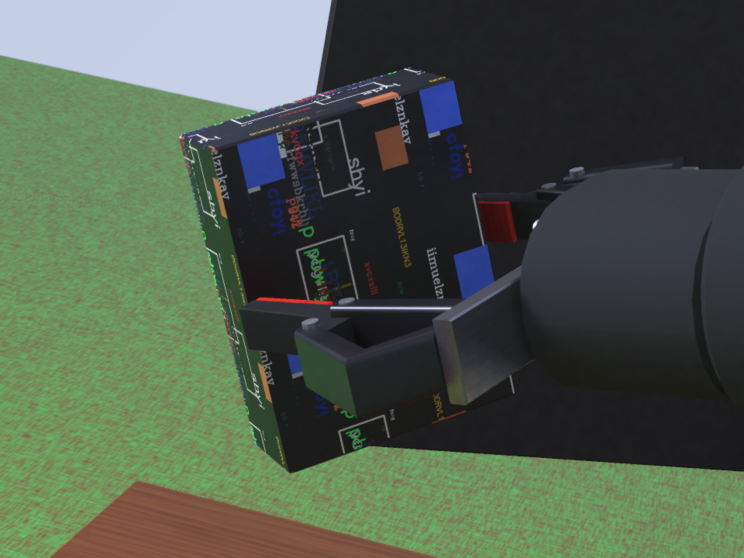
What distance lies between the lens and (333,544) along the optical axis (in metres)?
1.090

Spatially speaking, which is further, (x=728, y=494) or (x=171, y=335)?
(x=171, y=335)

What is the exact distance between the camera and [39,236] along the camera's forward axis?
3932mm

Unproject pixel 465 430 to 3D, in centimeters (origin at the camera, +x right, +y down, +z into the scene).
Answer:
(3.9, 6.4, 84.8)

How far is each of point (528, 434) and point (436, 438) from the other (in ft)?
0.134

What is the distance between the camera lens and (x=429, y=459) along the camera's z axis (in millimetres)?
3076

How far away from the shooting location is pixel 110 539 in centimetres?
104.4

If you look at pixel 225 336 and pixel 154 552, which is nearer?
pixel 154 552

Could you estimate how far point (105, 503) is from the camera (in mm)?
2682

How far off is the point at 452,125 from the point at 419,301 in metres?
0.080

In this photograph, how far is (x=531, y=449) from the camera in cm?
85.9

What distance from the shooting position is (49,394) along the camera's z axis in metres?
3.058

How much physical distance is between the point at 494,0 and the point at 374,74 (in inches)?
2.22

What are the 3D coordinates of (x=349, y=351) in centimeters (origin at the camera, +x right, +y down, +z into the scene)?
(-0.6, 1.8, 49.9)

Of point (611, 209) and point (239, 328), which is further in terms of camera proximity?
point (239, 328)

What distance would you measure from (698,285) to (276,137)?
0.460 ft

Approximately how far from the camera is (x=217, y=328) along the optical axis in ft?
11.633

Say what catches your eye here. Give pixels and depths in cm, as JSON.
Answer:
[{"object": "box", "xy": [337, 235], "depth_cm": 57.6}]
